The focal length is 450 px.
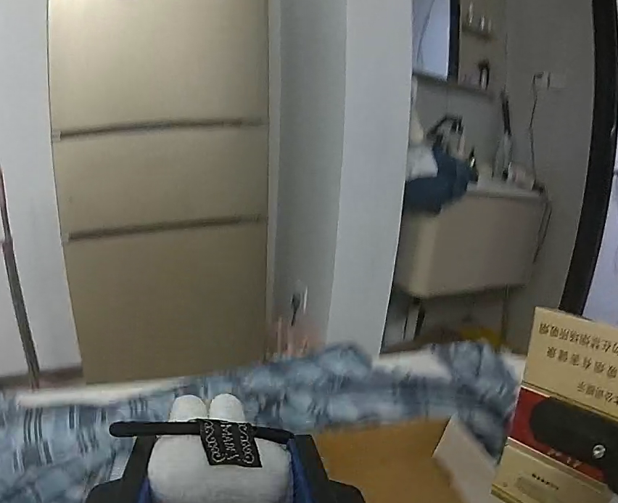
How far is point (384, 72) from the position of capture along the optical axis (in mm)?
1275

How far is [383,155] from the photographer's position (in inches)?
53.24

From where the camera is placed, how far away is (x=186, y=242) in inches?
42.52

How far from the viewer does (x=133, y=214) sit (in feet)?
3.288

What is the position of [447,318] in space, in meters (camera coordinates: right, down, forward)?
(0.751, 0.329, 2.295)

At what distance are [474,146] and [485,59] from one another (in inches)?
18.00

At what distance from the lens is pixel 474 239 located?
1.591 meters

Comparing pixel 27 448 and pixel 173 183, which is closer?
pixel 27 448

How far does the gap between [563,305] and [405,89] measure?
1300 millimetres

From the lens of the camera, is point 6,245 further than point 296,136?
No

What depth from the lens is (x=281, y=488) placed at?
94 mm

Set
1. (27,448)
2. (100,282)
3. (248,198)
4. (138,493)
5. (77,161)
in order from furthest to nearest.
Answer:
1. (248,198)
2. (100,282)
3. (77,161)
4. (27,448)
5. (138,493)

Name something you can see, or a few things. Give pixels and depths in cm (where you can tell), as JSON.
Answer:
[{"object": "open brown cardboard box", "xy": [370, 481]}, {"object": "beige refrigerator", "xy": [159, 118], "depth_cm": 96.6}]

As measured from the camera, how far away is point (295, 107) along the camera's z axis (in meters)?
1.521

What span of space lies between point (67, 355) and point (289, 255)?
3.064ft

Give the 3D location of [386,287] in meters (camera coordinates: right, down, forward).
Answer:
(0.268, 0.118, 1.514)

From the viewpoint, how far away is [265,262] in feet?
3.912

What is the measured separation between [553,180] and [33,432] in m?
2.184
